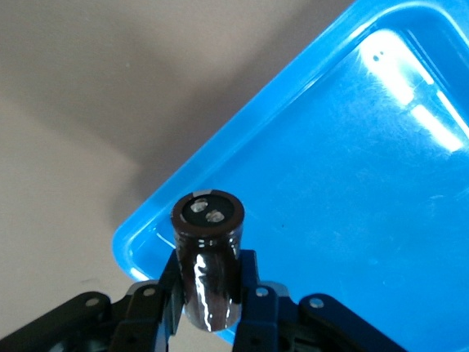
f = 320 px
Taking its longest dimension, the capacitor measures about 6.3 cm.
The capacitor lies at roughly 12.3 cm from the camera.
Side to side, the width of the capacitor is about 2.5 cm.
